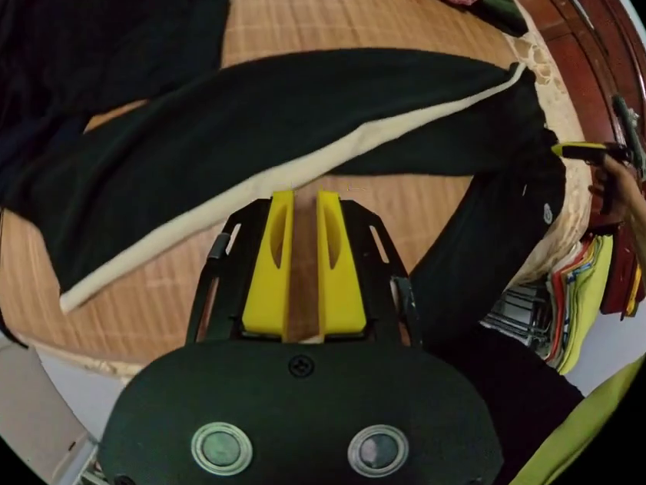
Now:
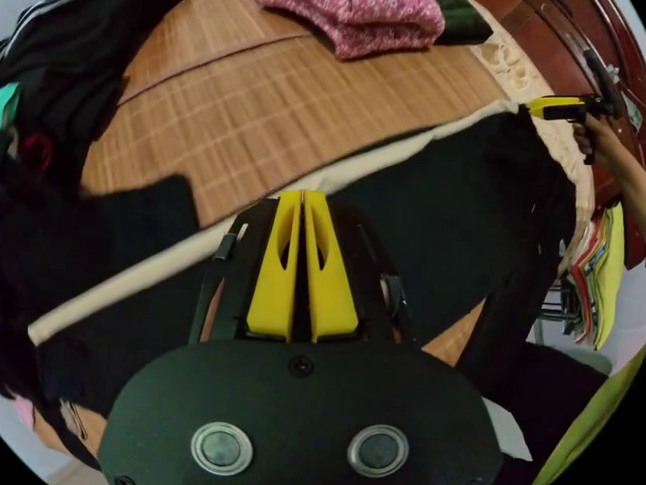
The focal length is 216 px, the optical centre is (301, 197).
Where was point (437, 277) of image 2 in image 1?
[433, 141]
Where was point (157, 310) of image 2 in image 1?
[149, 70]
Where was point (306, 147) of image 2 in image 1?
[338, 7]
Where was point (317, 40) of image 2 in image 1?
out of view
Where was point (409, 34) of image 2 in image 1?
out of view
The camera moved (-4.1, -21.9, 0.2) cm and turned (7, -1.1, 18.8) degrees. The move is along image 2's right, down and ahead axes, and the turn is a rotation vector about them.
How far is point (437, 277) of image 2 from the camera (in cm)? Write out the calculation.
Match in image 1: (433, 141)
Lens distortion: too large to triangulate
Estimated depth ≈ 26.9 cm
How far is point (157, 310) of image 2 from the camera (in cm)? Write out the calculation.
Match in image 1: (149, 70)
Lens distortion: too large to triangulate
Estimated depth ≈ 23.0 cm
